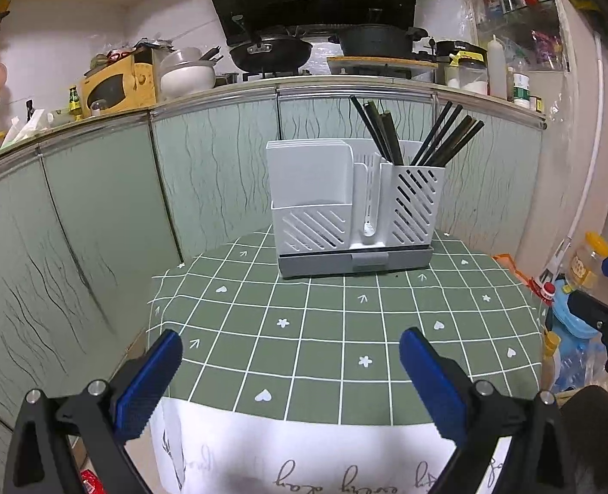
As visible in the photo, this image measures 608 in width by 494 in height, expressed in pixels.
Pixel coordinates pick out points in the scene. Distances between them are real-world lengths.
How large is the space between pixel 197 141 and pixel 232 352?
2.348 feet

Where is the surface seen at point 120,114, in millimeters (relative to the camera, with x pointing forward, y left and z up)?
(579, 544, 413)

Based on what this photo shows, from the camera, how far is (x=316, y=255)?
362 millimetres

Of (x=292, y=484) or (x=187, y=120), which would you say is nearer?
(x=292, y=484)

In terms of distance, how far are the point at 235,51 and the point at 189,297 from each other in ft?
3.001

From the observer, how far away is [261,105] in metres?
0.677

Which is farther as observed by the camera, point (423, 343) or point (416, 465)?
point (416, 465)

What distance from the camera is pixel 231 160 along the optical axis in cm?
77.4

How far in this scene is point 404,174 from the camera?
316 mm

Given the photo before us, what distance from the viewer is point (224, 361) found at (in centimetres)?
25.7

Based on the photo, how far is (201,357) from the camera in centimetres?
25.8

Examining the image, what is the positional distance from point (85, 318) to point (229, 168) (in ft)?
2.041

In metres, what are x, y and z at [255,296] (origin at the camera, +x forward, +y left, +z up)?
(0.350, 0.065, -0.067)

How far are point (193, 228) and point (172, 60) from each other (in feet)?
2.046

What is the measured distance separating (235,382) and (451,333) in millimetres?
254

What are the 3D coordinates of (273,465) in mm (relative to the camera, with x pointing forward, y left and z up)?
(159, 22, -176)

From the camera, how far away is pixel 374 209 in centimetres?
34.5

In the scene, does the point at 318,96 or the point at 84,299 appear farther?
the point at 318,96

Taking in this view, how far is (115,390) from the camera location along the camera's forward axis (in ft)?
0.192

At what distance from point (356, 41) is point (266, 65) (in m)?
0.347

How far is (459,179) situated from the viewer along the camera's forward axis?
0.691 metres

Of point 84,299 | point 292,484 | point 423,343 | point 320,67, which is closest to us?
point 423,343

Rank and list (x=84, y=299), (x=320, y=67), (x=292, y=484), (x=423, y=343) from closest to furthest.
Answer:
(x=423, y=343) < (x=292, y=484) < (x=84, y=299) < (x=320, y=67)
